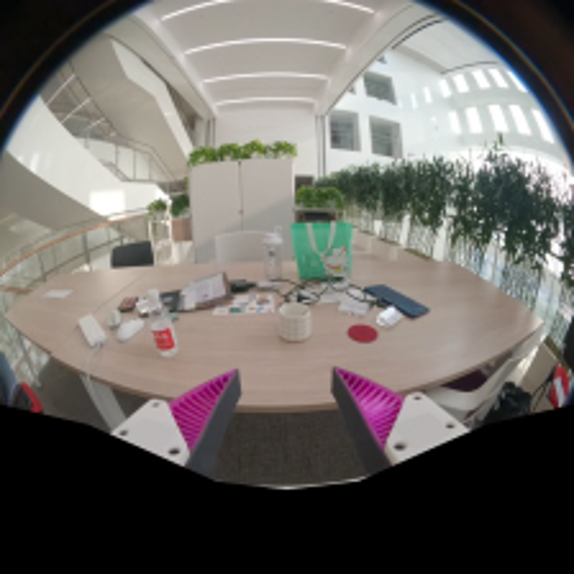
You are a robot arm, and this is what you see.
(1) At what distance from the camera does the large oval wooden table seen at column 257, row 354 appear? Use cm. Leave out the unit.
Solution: 52.4
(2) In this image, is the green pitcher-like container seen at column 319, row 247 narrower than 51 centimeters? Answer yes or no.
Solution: Yes
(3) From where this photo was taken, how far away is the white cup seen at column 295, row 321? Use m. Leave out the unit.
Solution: 0.554
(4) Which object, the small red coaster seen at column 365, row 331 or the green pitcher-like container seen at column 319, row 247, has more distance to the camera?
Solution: green pitcher-like container
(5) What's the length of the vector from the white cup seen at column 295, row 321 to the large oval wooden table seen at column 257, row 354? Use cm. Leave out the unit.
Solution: 12.6
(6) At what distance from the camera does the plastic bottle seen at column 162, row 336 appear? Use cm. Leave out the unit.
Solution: 47.1
